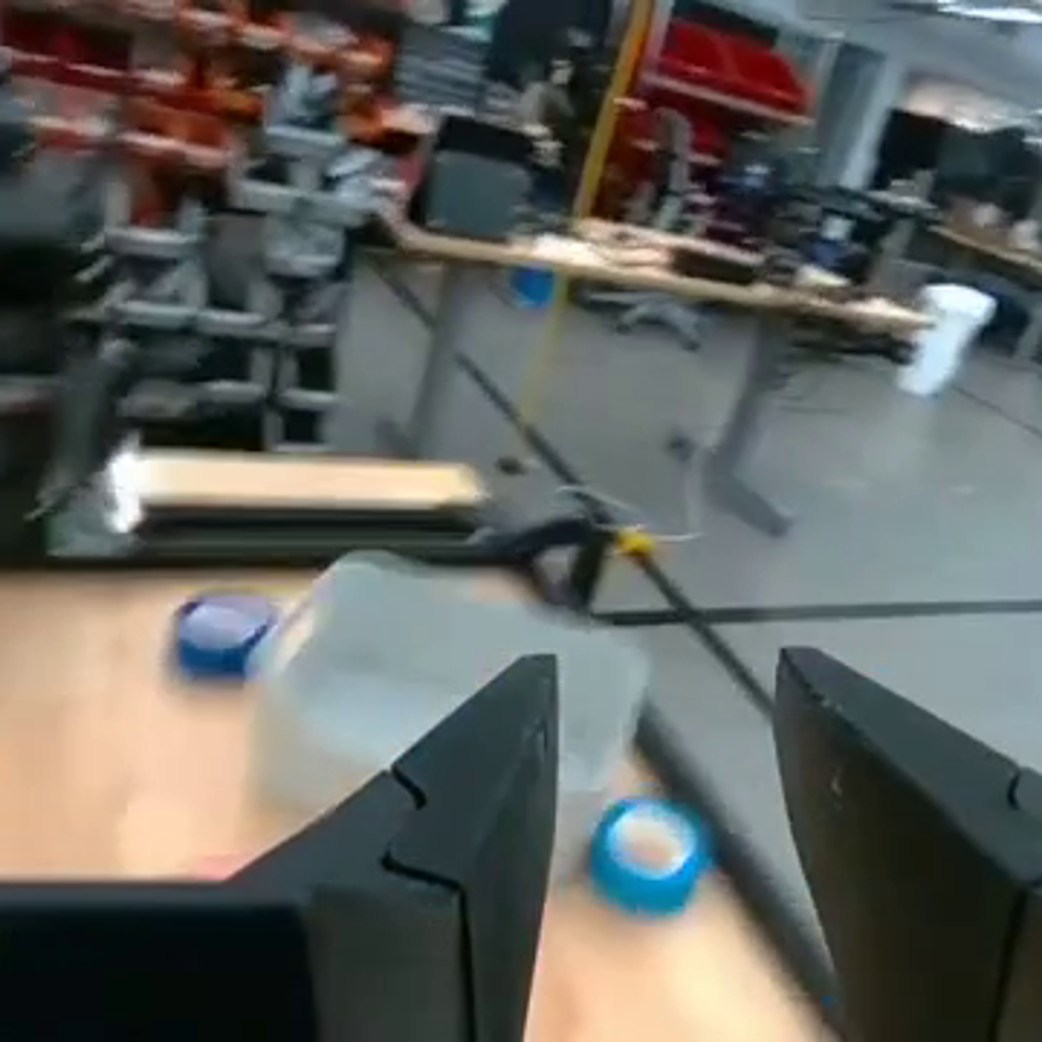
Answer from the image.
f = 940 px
### How much is the width of the blue roll at [646, 837]?
Options: 0.6 centimetres | 1.3 centimetres | 6.1 centimetres | 2.9 centimetres
6.1 centimetres

### What distance separates the blue roll at [646, 837] from the camera?
Options: 8.7 centimetres | 28.1 centimetres | 15.7 centimetres | 50.4 centimetres
50.4 centimetres

